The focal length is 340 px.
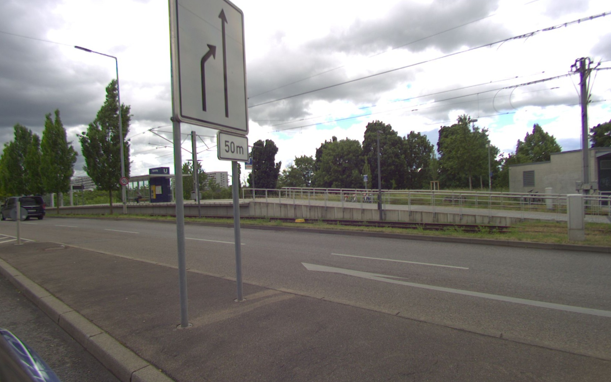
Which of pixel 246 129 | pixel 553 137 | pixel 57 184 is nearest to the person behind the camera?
pixel 246 129

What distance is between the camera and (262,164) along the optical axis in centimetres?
5741

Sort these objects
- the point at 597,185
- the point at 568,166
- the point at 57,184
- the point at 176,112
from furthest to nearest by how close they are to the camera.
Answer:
the point at 57,184 > the point at 568,166 > the point at 597,185 > the point at 176,112

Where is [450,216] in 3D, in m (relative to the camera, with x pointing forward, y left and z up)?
(16.16, -6.88, -1.16)

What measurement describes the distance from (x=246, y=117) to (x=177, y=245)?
7174 mm

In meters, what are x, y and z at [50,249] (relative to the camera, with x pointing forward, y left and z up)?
(9.01, 7.01, -1.55)

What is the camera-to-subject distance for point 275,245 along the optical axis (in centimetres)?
970

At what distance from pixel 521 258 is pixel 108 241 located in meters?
12.3

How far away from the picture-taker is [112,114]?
83.9ft

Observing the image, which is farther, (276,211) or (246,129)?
(276,211)

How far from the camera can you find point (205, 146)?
32.0 meters

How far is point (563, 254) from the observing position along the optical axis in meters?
7.56

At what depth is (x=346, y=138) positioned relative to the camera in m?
47.0

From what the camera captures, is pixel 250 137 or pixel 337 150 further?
pixel 337 150

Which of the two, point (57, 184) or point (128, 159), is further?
point (57, 184)

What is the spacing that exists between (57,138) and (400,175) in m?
39.6

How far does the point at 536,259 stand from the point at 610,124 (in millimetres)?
48011

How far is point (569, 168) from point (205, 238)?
26698 millimetres

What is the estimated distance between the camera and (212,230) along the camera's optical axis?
14155 mm

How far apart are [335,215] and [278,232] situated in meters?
7.49

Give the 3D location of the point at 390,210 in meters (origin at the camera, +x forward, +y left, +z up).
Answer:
(17.89, -4.47, -1.00)

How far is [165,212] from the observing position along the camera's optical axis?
1201 inches

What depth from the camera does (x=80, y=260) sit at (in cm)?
706
